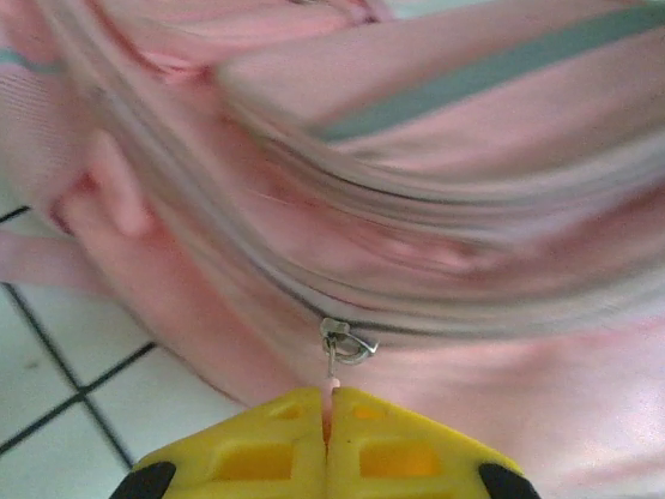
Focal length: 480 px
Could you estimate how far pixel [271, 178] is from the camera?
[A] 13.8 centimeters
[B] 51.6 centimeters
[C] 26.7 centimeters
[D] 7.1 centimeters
A
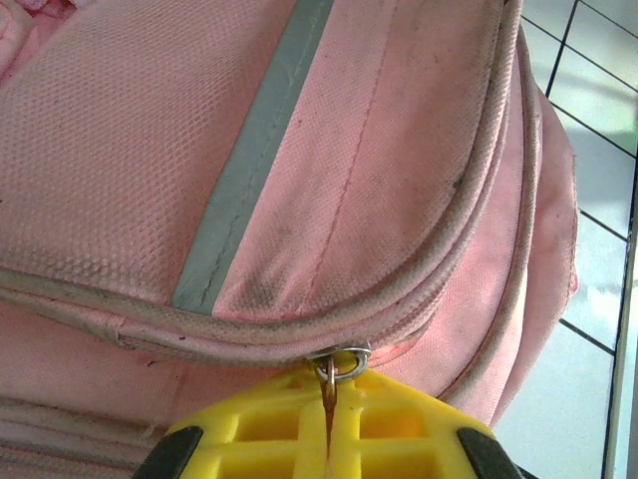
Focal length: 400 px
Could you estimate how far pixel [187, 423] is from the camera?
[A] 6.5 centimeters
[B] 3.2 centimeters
A
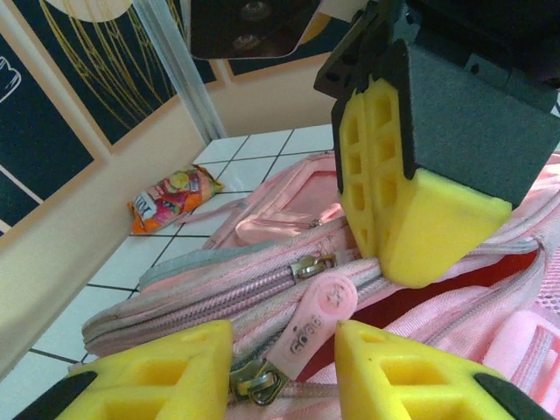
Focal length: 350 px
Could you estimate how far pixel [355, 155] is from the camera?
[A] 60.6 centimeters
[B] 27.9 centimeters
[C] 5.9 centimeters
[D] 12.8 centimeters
D
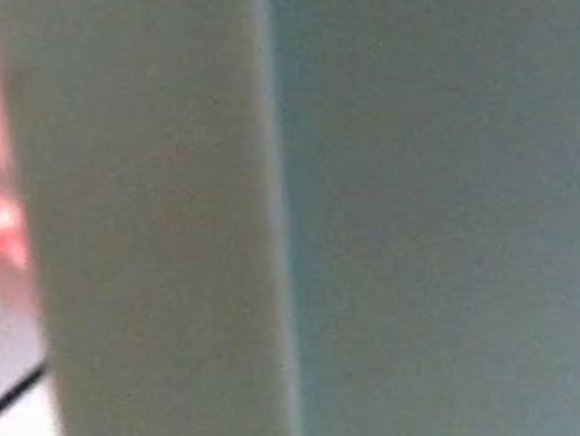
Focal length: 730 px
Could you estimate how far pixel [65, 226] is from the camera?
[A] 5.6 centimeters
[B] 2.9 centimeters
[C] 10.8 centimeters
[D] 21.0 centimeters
A
